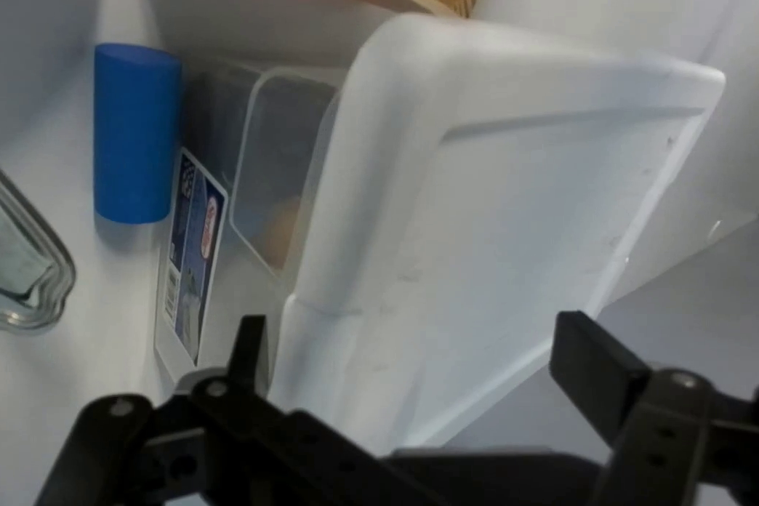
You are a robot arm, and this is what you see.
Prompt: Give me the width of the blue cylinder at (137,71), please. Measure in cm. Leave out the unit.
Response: 3.0

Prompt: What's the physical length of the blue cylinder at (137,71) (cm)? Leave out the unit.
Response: 6.7

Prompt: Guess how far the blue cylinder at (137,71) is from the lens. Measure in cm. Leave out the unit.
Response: 18.5

